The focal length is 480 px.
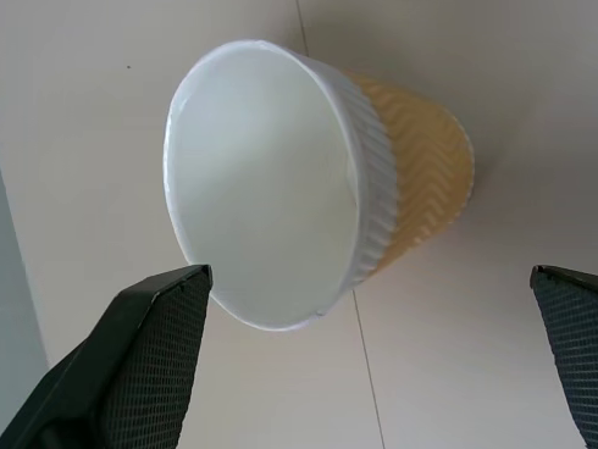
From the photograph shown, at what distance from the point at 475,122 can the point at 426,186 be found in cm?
4.8

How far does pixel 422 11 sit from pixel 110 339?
0.584 ft

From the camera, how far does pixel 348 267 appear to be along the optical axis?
12.6 centimetres

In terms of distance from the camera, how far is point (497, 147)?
0.595 ft

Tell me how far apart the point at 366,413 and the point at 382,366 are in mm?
32

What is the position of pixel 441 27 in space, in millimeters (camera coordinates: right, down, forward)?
(56, -77, 188)

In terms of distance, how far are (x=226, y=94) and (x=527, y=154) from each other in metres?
0.110

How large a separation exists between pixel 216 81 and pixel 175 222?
51 millimetres

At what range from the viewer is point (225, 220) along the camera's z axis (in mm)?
171

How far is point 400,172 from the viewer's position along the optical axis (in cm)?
13.9

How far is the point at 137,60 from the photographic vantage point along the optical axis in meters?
0.319

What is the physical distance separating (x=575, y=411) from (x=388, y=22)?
16.8 centimetres

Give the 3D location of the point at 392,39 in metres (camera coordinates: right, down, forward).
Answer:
(0.039, -0.078, 0.203)

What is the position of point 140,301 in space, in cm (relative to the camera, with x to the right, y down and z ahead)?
(-2.4, 1.2, 7.4)

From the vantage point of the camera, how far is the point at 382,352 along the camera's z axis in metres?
0.232

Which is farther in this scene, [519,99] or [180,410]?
[519,99]

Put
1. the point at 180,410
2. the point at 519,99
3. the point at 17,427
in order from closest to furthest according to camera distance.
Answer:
the point at 17,427 → the point at 180,410 → the point at 519,99

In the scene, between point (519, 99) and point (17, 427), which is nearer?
point (17, 427)

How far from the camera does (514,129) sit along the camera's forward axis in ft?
0.579

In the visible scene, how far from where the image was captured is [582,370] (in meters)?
0.083

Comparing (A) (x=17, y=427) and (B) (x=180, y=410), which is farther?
(B) (x=180, y=410)

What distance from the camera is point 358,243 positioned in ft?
0.405

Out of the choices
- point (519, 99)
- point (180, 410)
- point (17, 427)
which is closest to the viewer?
point (17, 427)
